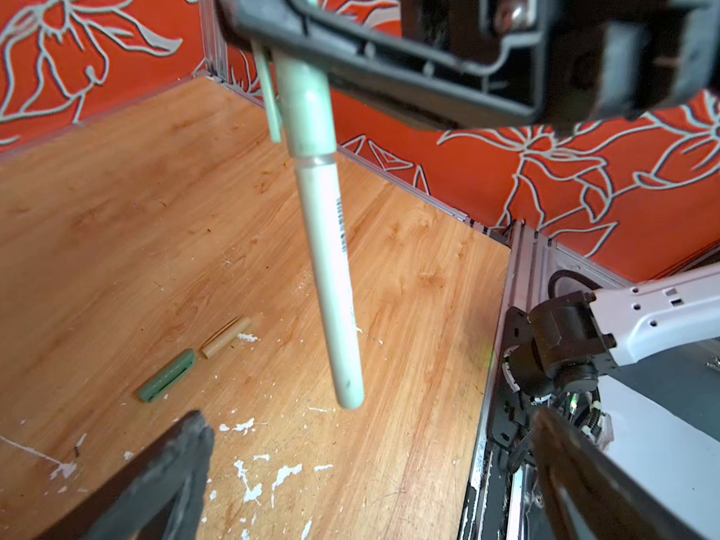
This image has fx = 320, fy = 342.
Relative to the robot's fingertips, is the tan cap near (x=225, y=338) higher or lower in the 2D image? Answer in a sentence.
The tan cap near (x=225, y=338) is higher in the 2D image.
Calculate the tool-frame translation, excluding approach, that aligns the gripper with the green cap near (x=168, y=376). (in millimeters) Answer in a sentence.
To line the gripper up with the green cap near (x=168, y=376) in its own frame, it should move 203 millimeters to the left and 177 millimeters down.
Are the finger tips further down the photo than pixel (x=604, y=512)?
No.
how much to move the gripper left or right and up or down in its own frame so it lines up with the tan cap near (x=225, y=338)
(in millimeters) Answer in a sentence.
The alignment correction needed for the tan cap near (x=225, y=338) in the tool frame is 158 millimeters to the left and 168 millimeters down.
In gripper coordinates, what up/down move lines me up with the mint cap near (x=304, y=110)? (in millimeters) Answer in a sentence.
The gripper's vertical error to the mint cap near (x=304, y=110), expressed in its own frame, is 79 millimeters up.
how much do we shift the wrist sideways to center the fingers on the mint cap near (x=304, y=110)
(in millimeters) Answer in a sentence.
The left/right displacement of the mint cap near (x=304, y=110) relative to the tool tip is 16 millimeters to the left.
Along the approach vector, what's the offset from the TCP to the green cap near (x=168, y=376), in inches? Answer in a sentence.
For the fingertips to be even with the green cap near (x=168, y=376), the arm must advance 6.9 inches.
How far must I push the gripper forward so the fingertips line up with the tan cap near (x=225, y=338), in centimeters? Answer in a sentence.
The tan cap near (x=225, y=338) lies ahead of the gripper tips, along the gripper axis, by 21.8 centimeters.
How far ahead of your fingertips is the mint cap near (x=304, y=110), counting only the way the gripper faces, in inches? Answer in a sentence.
Counting only the direction the gripper points, the mint cap near (x=304, y=110) is ahead of the jaw tips by 1.1 inches.
